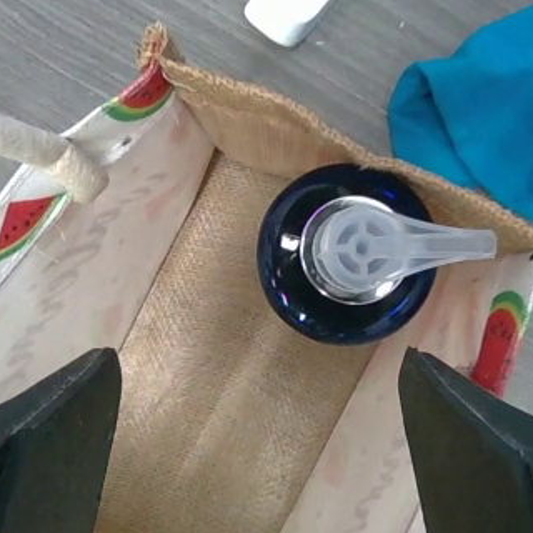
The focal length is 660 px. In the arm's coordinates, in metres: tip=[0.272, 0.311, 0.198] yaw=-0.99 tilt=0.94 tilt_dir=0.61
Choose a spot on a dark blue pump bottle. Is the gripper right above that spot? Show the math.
Dark blue pump bottle: at (330, 320)
Where the gripper would land: (277, 346)
Gap right in the image ≈ 0.019 m
Gap up in the image ≈ 0.010 m
Image right, in the arm's axes = (cos(yaw), sin(yaw)) = (cos(-0.99), sin(-0.99)) = (0.549, -0.836)
Image up, in the arm's axes = (-sin(yaw), cos(yaw)) = (0.836, 0.549)
Move = gap right · image right + gap up · image up = 0.019 · (0.549, -0.836) + 0.010 · (0.836, 0.549) = (0.019, -0.010) m
New position = tip + move = (0.272, 0.311) + (0.019, -0.010) = (0.291, 0.301) m
Length of the move = √(0.019² + (-0.010)²) = 0.021 m
Lined up (within 0.02 m)? 0.021 ≥ 0.02, so no
